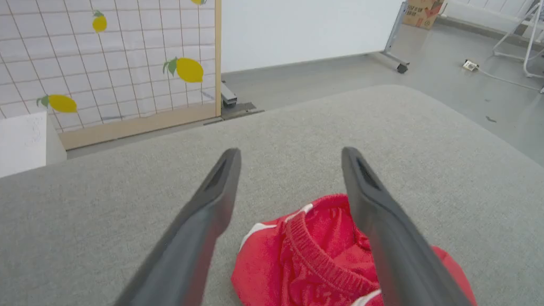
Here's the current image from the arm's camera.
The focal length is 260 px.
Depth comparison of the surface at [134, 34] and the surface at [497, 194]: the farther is the surface at [134, 34].
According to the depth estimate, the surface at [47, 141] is 583 millimetres from the camera.
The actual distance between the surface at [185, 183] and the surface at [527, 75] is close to 2549 millimetres.
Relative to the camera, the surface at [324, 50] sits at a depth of 1243 millimetres.
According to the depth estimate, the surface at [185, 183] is 285 millimetres from the camera.
